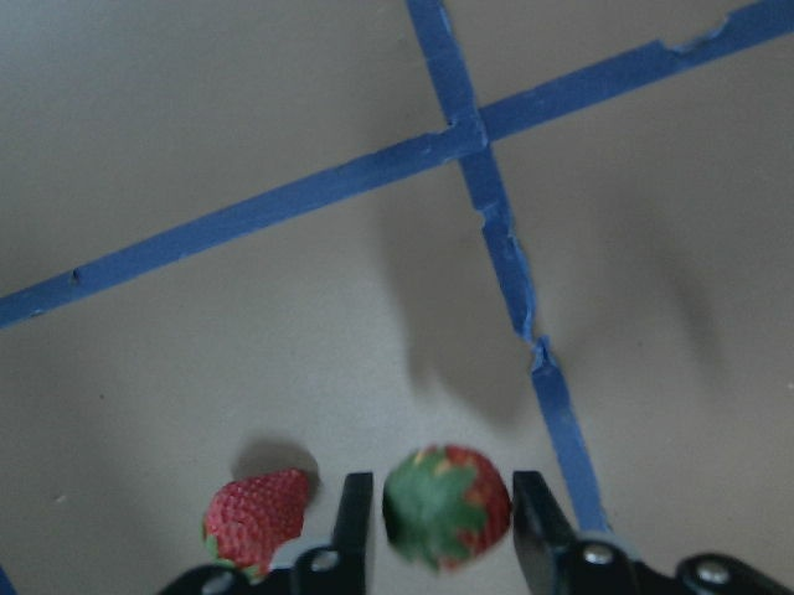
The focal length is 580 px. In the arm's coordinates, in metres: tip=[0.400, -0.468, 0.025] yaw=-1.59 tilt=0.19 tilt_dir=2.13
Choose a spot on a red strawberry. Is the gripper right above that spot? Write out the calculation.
Red strawberry: pixel (444, 496)
Where the gripper would land: (442, 506)
Offset right in the image ≈ 0.003 m
Offset up in the image ≈ 0.014 m
Image right, in the arm's axes = (cos(yaw), sin(yaw)) = (cos(-1.59), sin(-1.59)) = (-0.019, -1.000)
Image up, in the arm's axes = (-sin(yaw), cos(yaw)) = (1.000, -0.019)
Move = offset right × image right + offset up × image up = 0.003 × (-0.019, -1.000) + 0.014 × (1.000, -0.019) = (0.014, -0.003) m
Target = tip + move = (0.400, -0.468) + (0.014, -0.003) = (0.414, -0.471) m
Length of the move = √(0.014² + (-0.003)²) = 0.014 m
Lined up (within 0.02 m)? 0.014 < 0.02, so yes
